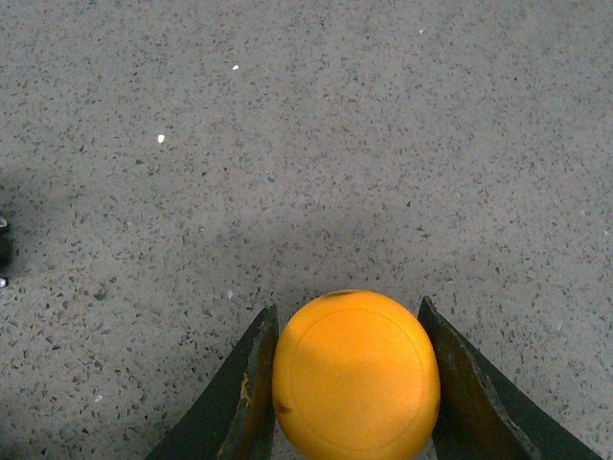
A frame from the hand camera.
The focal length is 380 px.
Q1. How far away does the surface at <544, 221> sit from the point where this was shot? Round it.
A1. Approximately 8in.

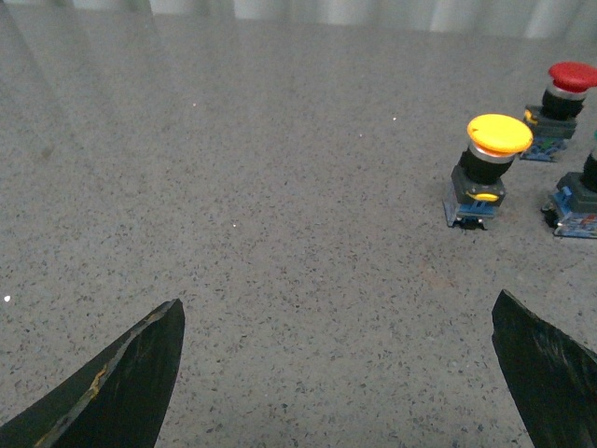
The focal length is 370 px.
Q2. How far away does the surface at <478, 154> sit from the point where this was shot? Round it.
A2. Approximately 9in.

